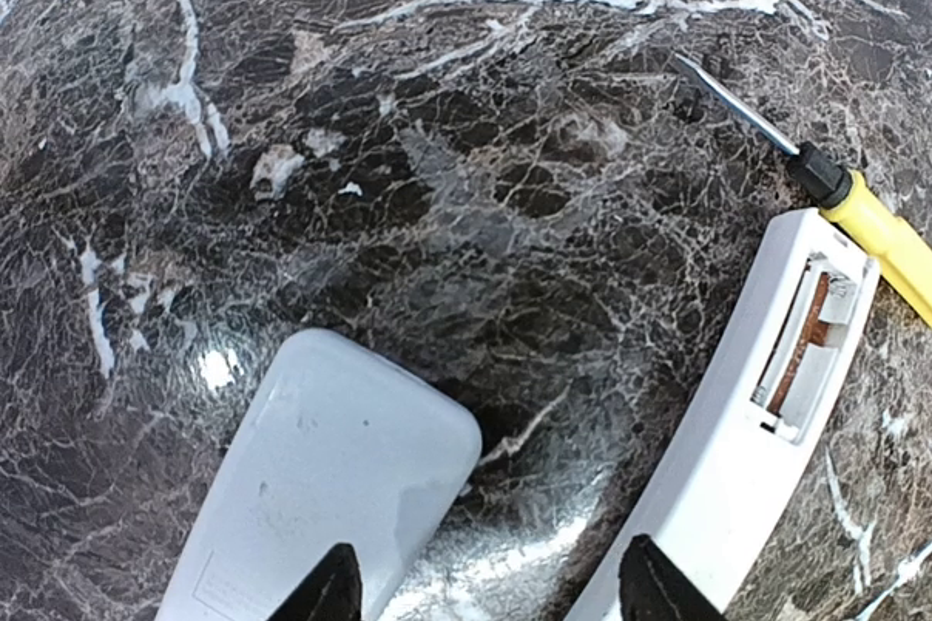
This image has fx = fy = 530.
the yellow-handled screwdriver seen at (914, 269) along-axis offset from the jaw tips	0.063 metres.
fingertip-to-yellow-handled screwdriver lateral offset	Right: 0.140 metres.
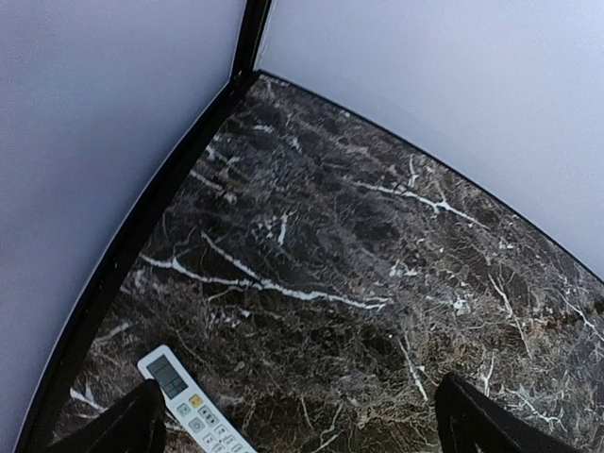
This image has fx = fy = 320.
the white remote control along-axis offset from the jaw tips	0.105 metres.
fingertip-to-white remote control lateral offset	Left: 0.098 metres.
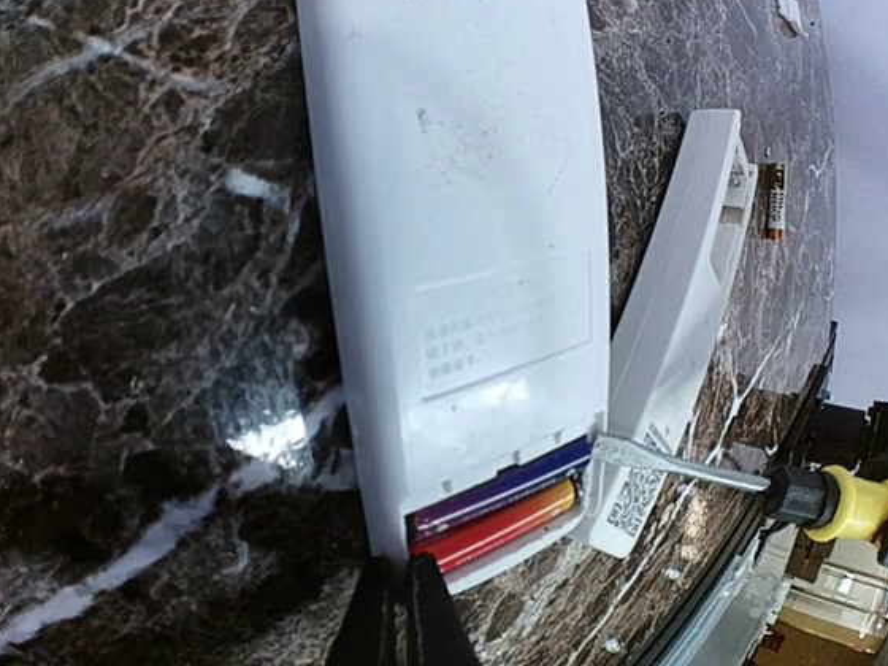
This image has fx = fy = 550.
the battery seen at (777, 170) along-axis offset from the jaw tips	0.187 metres.
fingertip-to-battery seen at (777, 170) lateral offset	Right: 0.211 metres.
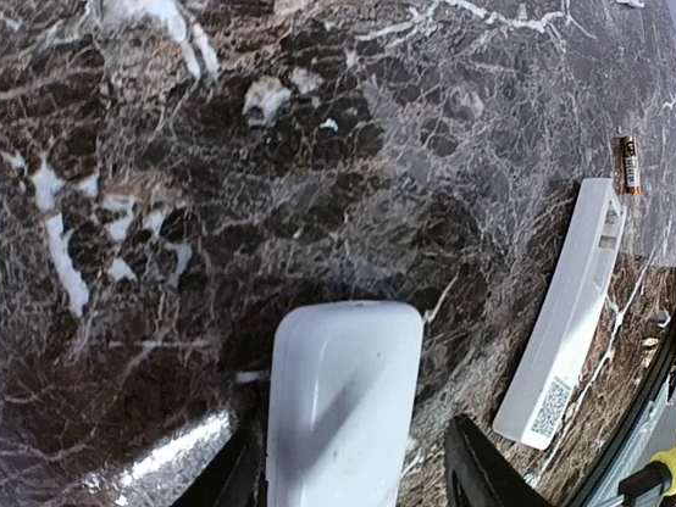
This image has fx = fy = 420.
the battery along-axis offset from the jaw tips	0.192 metres.
fingertip-to-battery lateral offset	Right: 0.202 metres.
